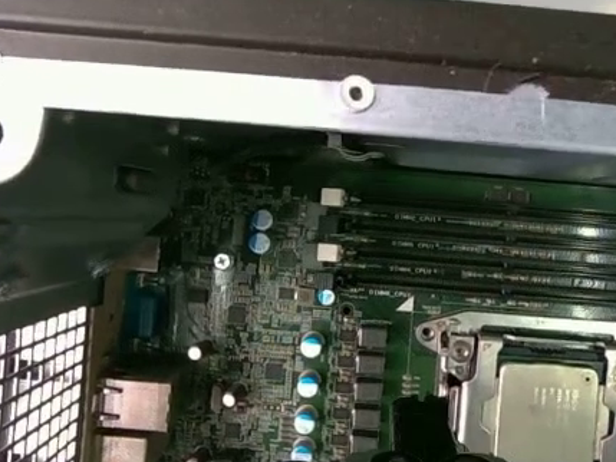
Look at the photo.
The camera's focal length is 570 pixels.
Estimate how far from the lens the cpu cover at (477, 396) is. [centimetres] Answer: It's roughly 21 cm from the lens.
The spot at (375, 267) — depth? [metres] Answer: Close to 0.22 m.
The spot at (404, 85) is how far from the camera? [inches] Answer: 3 in, roughly.
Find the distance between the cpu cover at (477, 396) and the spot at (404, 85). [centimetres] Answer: It's about 17 cm.
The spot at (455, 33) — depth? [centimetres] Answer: It's 7 cm away.
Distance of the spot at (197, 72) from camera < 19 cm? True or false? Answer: true
